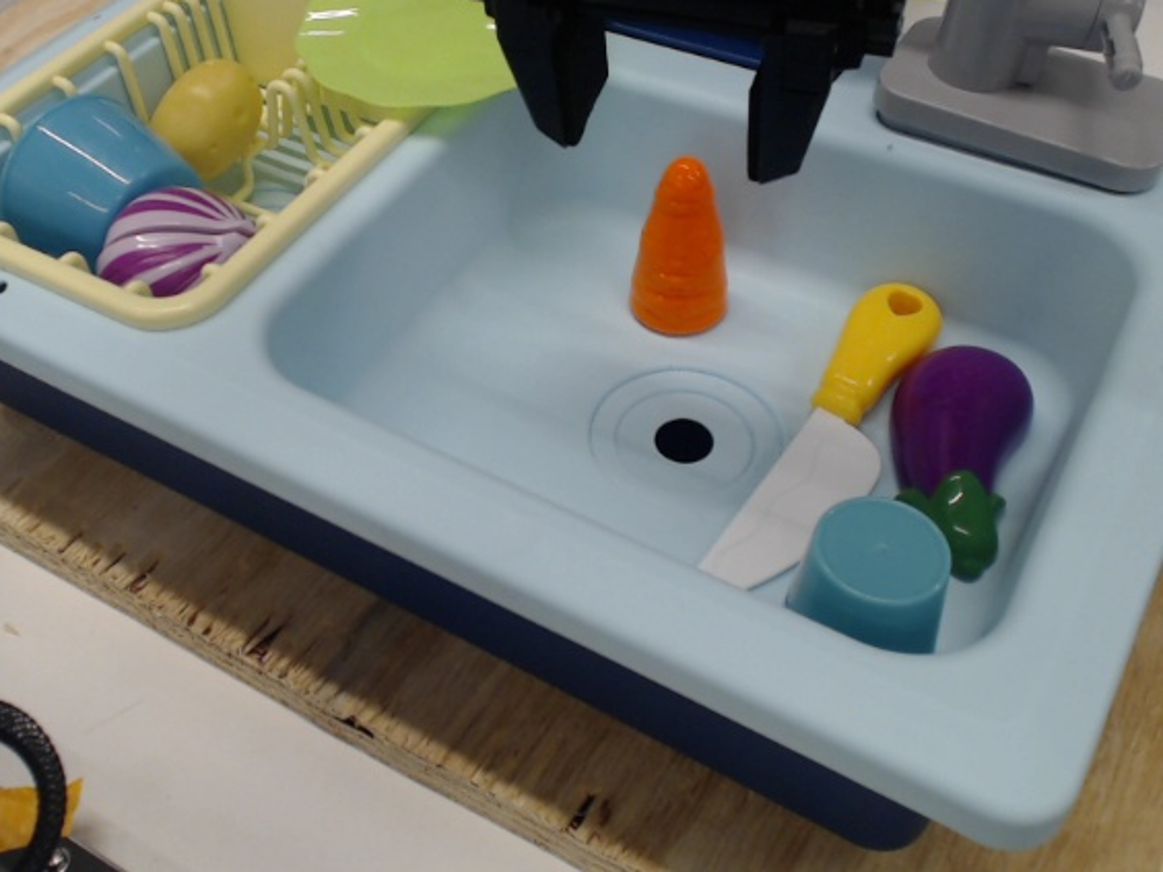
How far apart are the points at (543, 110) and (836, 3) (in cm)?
8.0
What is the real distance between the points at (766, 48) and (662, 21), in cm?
2.9
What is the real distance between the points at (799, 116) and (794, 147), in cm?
1.1
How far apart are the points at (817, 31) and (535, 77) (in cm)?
7.2
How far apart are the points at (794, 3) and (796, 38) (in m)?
0.008
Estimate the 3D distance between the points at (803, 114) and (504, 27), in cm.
7.1
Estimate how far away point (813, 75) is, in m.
0.267
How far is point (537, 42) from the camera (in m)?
0.292
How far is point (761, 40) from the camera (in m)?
0.269
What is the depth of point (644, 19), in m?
0.286
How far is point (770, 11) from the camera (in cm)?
27.0
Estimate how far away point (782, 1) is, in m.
0.269
